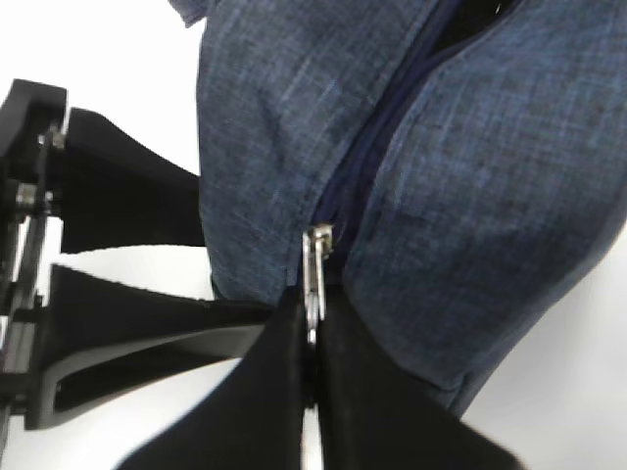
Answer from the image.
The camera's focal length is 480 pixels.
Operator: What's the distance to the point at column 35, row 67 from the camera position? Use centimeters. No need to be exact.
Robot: 44 centimeters.
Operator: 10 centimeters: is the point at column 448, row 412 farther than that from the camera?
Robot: No.
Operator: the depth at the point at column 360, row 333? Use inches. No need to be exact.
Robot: 4 inches.
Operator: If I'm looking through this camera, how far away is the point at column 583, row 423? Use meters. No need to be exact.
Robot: 0.25 meters.
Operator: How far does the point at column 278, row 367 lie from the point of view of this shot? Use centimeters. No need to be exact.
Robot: 8 centimeters.
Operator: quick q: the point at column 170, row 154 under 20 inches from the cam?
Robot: Yes.
